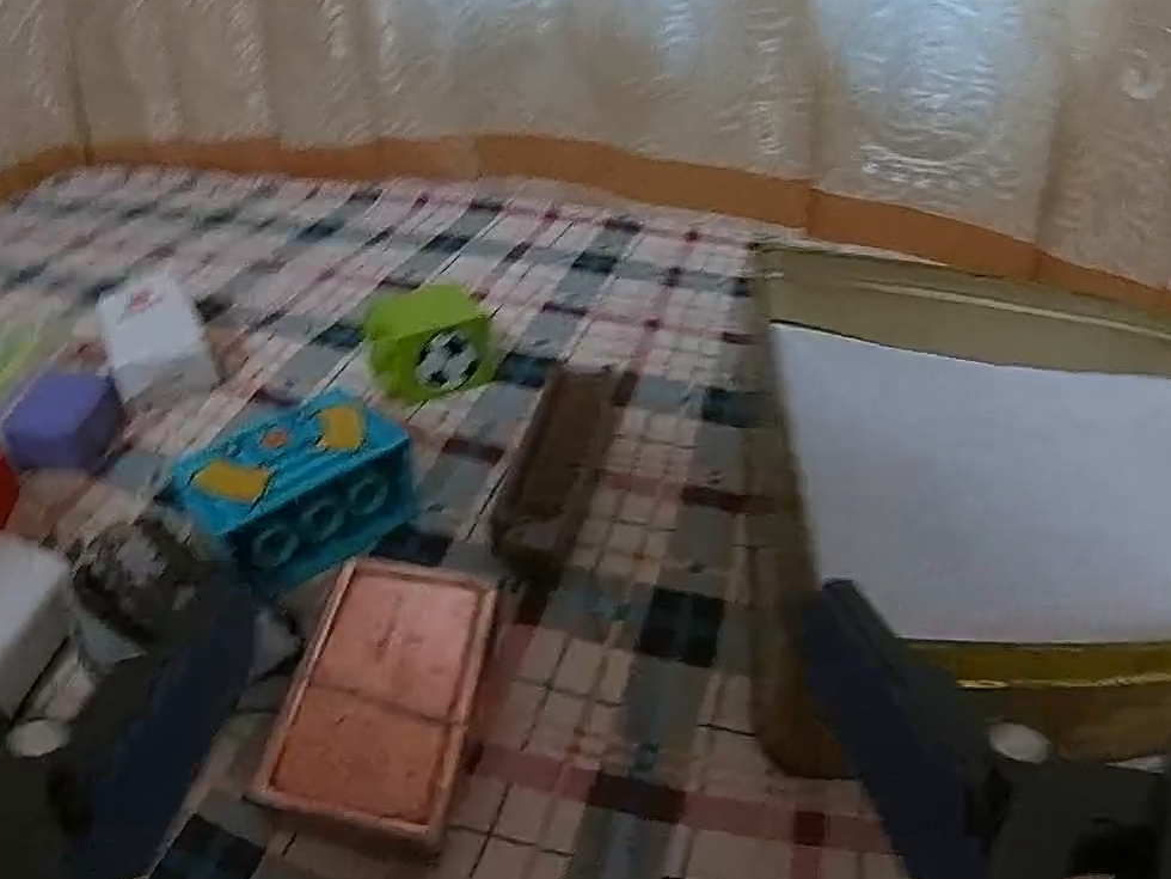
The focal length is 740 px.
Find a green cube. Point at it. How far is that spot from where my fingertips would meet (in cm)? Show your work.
Where the fingertips would meet: pixel (530, 584), depth ≈ 12.9 cm
Green cube: pixel (430, 348), depth ≈ 27.0 cm
Forward = object depth - fingertip depth = 27.0 - 12.9 = 14.1 cm
Right of the fingertips ≈ -3.6 cm
Down from the fingertips ≈ -4.9 cm
Total distance = sqrt(forward^2 + right^2 + down^2) = sqrt(14.1^2 + (-3.6)^2 + (-4.9)^2) = 15.4 cm
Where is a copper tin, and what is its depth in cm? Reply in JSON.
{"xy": [386, 689], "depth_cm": 15.5}
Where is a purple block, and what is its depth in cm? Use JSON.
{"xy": [63, 416], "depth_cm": 23.7}
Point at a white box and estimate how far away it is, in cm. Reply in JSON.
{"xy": [153, 333], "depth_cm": 27.2}
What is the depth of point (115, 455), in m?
0.25
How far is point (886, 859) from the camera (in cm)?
12.7
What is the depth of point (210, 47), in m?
0.47
